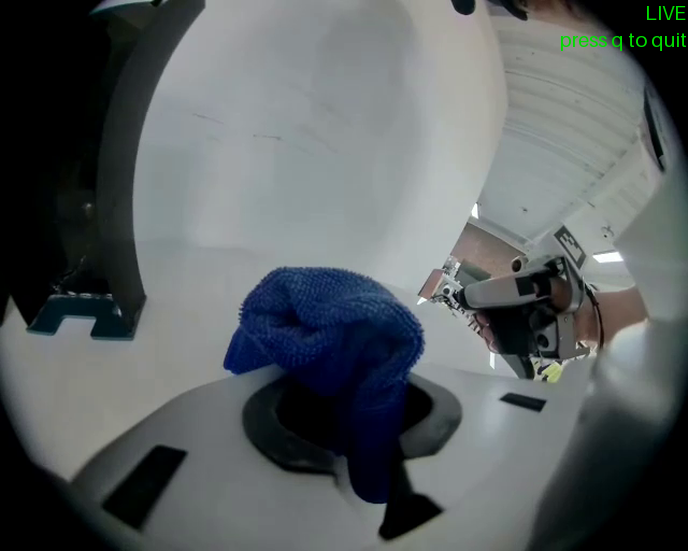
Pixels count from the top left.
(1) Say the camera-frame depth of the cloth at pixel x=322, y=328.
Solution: Approximately 6.6 centimetres.
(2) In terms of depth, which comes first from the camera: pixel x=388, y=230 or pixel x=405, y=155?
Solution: Pixel x=405, y=155, I think.
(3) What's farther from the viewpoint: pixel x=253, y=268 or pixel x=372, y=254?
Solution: Pixel x=372, y=254 lies farther out.
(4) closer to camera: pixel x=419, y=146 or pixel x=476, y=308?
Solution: Pixel x=476, y=308.
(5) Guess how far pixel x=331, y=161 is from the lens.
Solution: 24.6 centimetres, roughly.
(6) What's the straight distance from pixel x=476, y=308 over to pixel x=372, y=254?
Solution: Just about 32.9 centimetres.
